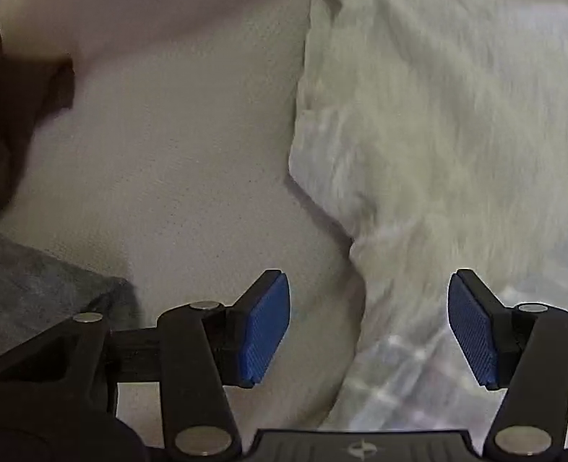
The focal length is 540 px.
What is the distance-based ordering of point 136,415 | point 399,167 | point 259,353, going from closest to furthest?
point 259,353 → point 136,415 → point 399,167

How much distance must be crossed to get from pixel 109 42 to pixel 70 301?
0.139 metres

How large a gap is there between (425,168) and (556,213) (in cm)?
5.7

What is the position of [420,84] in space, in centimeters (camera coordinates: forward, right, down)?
(22.3, 5.8, -6.3)

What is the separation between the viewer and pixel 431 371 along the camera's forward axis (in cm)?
17.2

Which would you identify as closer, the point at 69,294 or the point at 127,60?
the point at 69,294

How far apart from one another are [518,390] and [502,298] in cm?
12.3

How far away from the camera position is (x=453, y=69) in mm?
225

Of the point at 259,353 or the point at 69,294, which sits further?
the point at 69,294

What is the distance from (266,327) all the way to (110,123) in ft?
0.520

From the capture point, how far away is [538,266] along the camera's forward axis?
0.617ft

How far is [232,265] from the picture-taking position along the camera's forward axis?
0.202m

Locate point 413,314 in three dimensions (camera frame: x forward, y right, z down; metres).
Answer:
(0.182, 0.044, 0.029)

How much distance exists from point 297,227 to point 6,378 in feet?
0.448

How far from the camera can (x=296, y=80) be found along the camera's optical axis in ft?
0.767

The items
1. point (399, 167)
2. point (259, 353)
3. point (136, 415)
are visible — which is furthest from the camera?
point (399, 167)

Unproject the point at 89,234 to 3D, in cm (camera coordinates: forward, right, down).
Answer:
(21.6, -8.1, 0.3)

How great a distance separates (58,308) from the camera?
19.1 cm

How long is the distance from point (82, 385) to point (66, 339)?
0.056 feet

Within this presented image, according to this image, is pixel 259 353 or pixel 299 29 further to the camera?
pixel 299 29

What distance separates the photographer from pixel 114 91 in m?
0.244

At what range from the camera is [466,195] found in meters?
0.202

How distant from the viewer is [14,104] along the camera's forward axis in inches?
9.32
